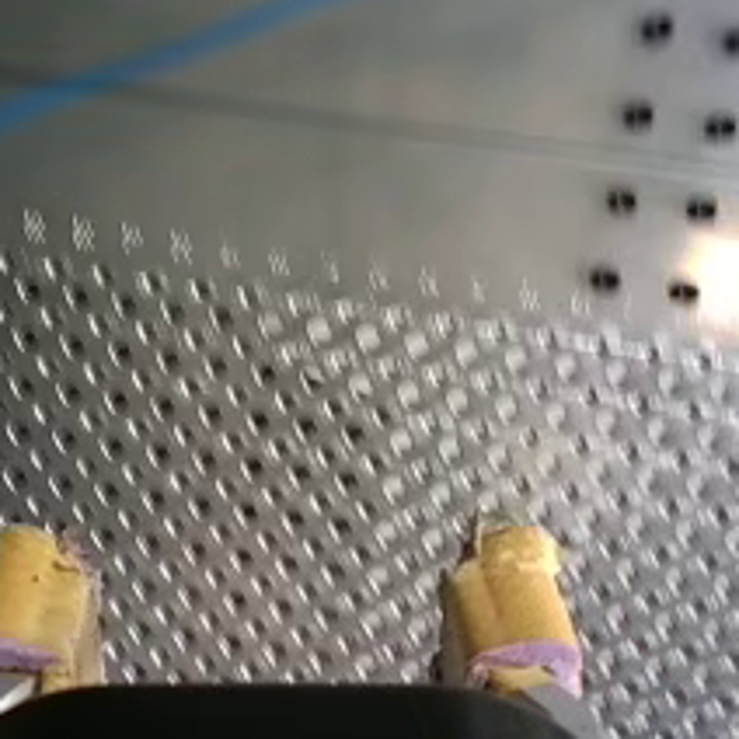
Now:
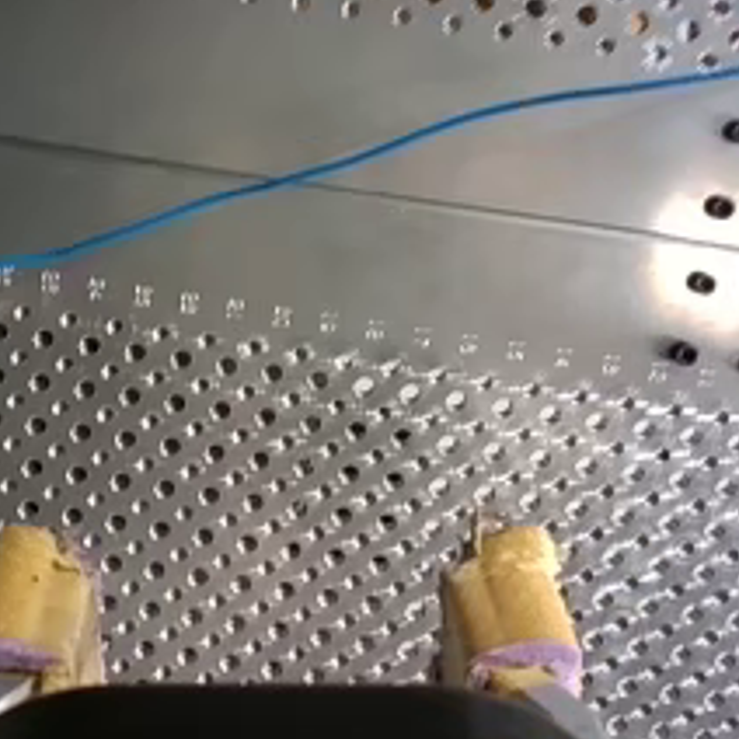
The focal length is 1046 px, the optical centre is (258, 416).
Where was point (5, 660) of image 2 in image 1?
on the gripper
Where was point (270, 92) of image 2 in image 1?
[158, 3]
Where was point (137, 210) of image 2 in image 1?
[24, 134]
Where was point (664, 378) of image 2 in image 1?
[589, 304]
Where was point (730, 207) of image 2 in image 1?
[649, 115]
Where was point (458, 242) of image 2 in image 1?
[363, 160]
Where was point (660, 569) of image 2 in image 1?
[595, 515]
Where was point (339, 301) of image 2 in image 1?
[241, 228]
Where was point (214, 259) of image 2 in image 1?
[107, 185]
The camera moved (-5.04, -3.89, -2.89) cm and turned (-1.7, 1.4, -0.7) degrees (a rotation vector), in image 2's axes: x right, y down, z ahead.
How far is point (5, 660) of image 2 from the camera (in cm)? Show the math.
In image 1: it moves with the camera, so can't triangulate
Estimated depth ≈ 11.9 cm
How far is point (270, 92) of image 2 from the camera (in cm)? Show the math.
In image 1: (158, 3)
Lens distortion: small
With the camera's turn undone = (158, 3) rotated by (1.7, -1.4, 0.7) degrees = (136, -36)
Parallax in x = 136 - 270 = -134 px
Pixels from centre = 136 - 258 = -122 px
Depth = (focal length · move right - pixels from centre · move ahead) / parallax = (1046 · (-5.04) - (-122) · (-2.89)) / (-134) = (-5271.84 - 352.58) / (-134) = -5624.42 / (-134) = 42.0 cm
